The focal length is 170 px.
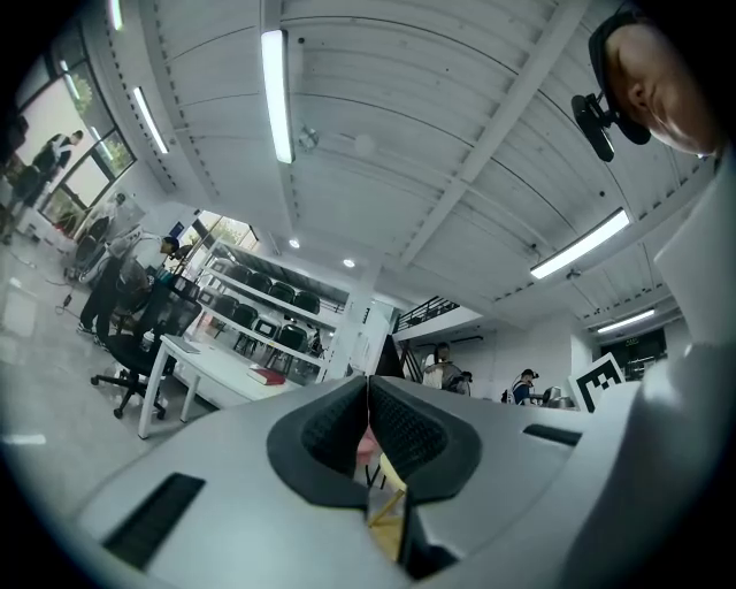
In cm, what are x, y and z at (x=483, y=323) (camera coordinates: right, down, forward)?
(305.8, 88.2, 409.8)

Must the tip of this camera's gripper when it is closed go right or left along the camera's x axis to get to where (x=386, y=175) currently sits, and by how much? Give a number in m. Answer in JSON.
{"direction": "right", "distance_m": 0.199}

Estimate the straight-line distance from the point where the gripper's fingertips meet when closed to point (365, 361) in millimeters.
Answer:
5009

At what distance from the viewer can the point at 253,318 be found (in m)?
1.847

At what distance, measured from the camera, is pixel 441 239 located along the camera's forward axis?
2.309m

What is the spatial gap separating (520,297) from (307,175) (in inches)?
157.01

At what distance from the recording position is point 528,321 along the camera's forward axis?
3.070 metres

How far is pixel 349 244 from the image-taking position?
9.617 ft

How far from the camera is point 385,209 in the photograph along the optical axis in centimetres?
218.5

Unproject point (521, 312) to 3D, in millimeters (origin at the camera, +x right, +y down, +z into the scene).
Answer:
(3143, 445, 2887)

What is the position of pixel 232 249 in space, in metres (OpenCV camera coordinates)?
(-1.876, -0.578, 2.022)

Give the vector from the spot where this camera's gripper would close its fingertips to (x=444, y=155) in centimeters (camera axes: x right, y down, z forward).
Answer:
(72.5, -135.6, 124.3)

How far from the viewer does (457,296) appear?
300.1 centimetres

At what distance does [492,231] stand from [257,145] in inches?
127.74

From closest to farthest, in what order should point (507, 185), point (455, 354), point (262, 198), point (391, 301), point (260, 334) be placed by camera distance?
point (507, 185) → point (260, 334) → point (262, 198) → point (455, 354) → point (391, 301)

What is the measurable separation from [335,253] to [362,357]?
3.168 metres

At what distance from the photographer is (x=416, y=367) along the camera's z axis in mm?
5245

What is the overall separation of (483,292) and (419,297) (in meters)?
3.932

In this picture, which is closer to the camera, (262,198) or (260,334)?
(260,334)

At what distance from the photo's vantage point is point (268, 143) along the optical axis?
160.5 centimetres

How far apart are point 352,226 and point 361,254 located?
0.501 meters

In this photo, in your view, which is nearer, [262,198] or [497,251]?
[497,251]

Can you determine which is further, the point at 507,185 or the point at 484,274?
the point at 484,274

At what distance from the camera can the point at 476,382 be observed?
13.362 feet

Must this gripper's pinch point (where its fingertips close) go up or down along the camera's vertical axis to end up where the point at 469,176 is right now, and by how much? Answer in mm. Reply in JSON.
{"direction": "up", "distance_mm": 1109}

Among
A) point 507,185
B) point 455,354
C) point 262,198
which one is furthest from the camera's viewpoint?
point 455,354

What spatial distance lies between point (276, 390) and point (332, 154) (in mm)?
2322
